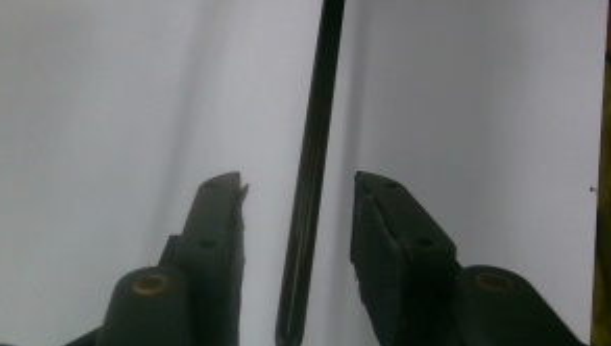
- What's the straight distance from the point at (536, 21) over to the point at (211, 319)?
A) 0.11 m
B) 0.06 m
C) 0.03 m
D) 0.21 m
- D
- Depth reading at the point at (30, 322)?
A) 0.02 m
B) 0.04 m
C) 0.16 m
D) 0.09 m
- C
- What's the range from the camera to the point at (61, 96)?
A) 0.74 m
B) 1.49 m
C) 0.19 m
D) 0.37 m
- C
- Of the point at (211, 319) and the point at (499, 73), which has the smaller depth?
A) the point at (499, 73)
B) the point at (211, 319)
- B
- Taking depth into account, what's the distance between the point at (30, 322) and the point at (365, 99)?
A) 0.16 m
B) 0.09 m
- A
